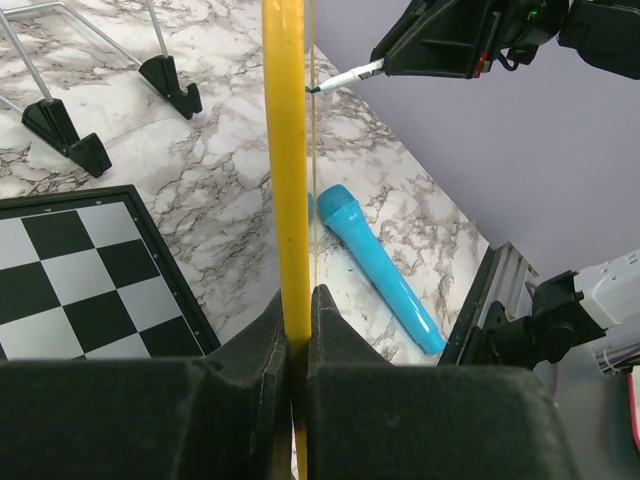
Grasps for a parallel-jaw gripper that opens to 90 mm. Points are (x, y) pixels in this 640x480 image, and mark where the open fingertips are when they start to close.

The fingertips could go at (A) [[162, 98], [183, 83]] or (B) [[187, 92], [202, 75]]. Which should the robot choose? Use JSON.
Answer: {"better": "A", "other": "misses"}

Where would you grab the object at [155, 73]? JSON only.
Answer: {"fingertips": [[158, 97], [183, 82]]}

